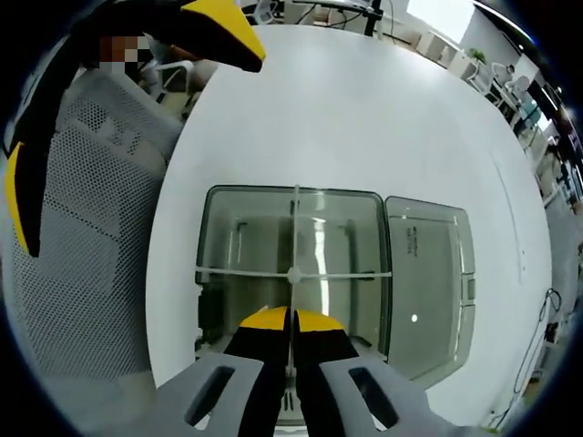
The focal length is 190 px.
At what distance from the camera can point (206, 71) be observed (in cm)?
64.4

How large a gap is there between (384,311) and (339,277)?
47 millimetres

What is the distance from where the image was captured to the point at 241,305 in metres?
0.135

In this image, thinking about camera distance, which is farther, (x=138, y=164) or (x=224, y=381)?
(x=138, y=164)

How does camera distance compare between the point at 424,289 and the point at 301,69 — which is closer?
the point at 424,289

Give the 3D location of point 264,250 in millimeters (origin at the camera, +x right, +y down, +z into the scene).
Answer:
(-22, 22, 150)

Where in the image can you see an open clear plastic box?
(214, 236)

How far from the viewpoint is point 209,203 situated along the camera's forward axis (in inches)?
4.43

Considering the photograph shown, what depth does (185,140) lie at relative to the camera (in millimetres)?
184

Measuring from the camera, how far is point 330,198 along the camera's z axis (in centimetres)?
12.3

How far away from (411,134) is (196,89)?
3.331 feet

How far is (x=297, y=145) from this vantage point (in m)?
0.183

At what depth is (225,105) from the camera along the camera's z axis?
0.202 m

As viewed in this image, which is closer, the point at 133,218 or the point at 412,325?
the point at 412,325

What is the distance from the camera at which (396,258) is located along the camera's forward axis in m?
0.122

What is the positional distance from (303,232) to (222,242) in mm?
65

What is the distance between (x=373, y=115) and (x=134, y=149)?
0.289 m

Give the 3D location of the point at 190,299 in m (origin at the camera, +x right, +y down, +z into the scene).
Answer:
(-0.084, 0.064, 0.135)
